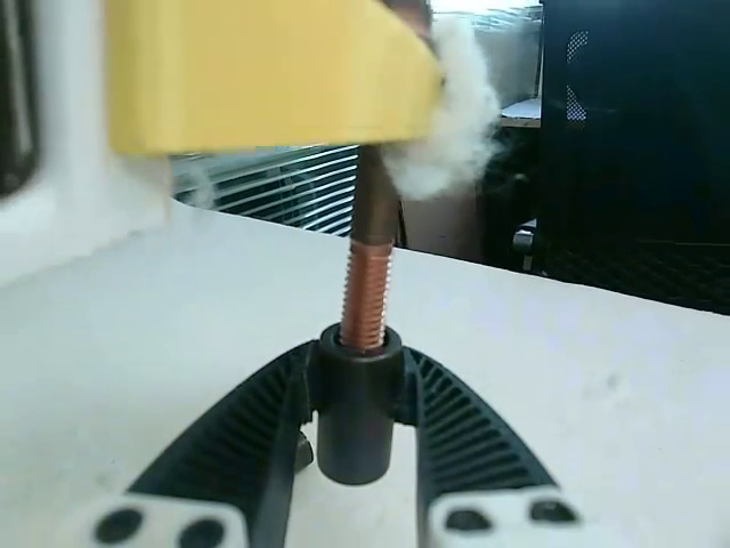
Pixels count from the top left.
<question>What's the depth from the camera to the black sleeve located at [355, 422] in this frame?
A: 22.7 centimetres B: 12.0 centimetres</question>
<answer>B: 12.0 centimetres</answer>
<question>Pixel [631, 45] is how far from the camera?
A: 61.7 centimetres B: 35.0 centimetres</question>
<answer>A: 61.7 centimetres</answer>
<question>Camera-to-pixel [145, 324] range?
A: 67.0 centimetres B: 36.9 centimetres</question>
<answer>B: 36.9 centimetres</answer>
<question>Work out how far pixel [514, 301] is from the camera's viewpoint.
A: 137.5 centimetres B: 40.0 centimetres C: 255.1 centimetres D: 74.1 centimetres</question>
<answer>B: 40.0 centimetres</answer>
